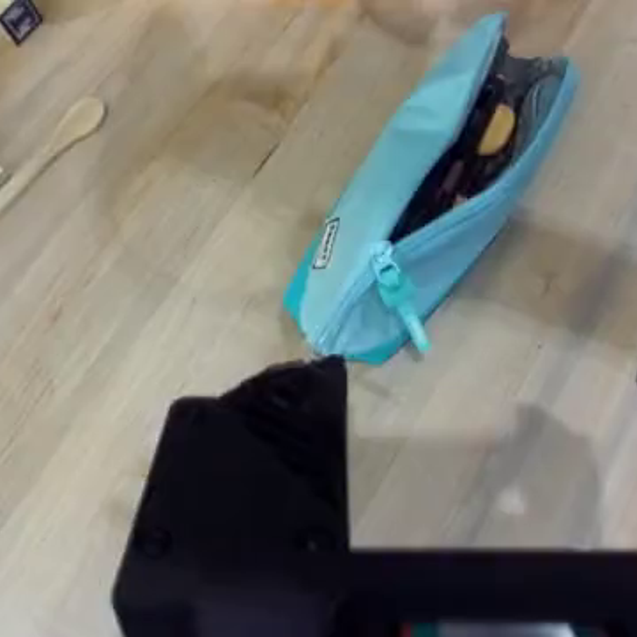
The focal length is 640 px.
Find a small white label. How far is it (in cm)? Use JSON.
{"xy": [324, 253], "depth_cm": 38.2}
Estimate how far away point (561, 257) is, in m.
0.431
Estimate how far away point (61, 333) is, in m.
0.422
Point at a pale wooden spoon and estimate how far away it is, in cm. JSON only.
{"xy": [84, 115], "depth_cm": 46.1}
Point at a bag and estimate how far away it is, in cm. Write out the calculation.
Position in the image: (446, 174)
Opposite edges: (368, 157), (495, 236)
Size in the image = sqrt((495 - 368)**2 + (236 - 157)**2) = 150 px
Actual size ~ 9.7 cm
Depth = focal length * actual size / size in the image = 640 * 9.7 / 150 = 41.4 cm
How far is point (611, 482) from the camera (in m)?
0.392
